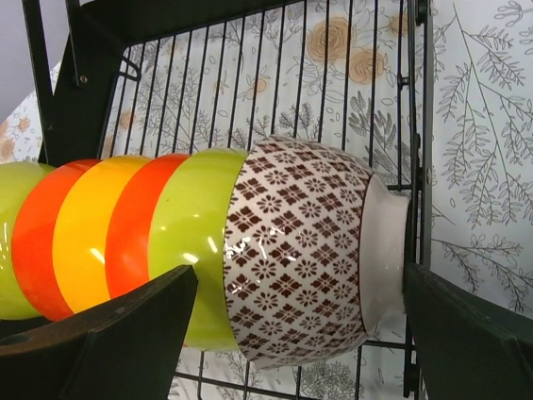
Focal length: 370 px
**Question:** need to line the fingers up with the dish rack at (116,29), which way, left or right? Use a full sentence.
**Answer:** To grasp the dish rack, the jaws have to slide left.

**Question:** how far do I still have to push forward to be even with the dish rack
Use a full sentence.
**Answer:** Projected onto the approach axis, the distance from the fingertips to the dish rack comes to 25.9 cm.

